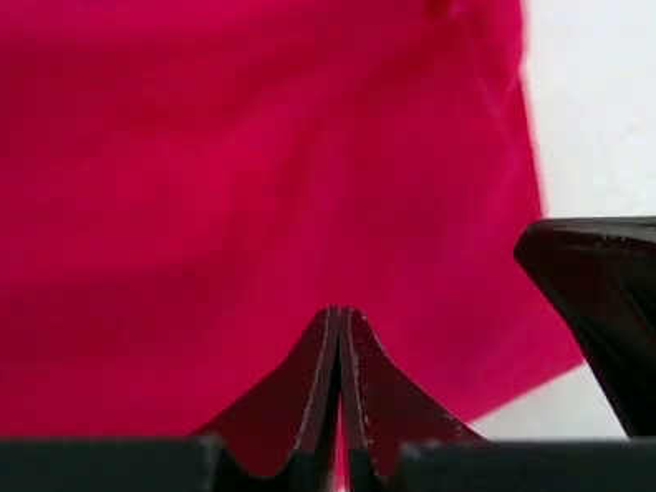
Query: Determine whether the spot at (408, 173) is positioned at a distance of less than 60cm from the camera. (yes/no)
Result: Yes.
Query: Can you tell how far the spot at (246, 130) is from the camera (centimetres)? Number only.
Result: 25.6
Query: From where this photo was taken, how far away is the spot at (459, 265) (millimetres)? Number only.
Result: 286
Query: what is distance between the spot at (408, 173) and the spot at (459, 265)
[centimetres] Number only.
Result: 4.7
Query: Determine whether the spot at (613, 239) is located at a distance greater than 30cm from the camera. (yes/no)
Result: No.
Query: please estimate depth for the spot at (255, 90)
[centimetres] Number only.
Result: 25.8
